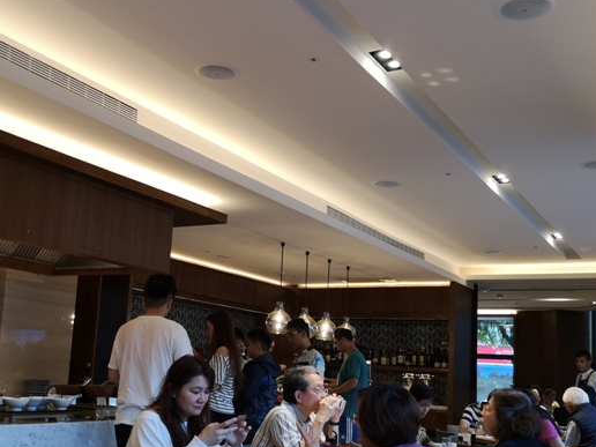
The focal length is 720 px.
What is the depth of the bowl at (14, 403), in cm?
423.8
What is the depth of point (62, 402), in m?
4.610
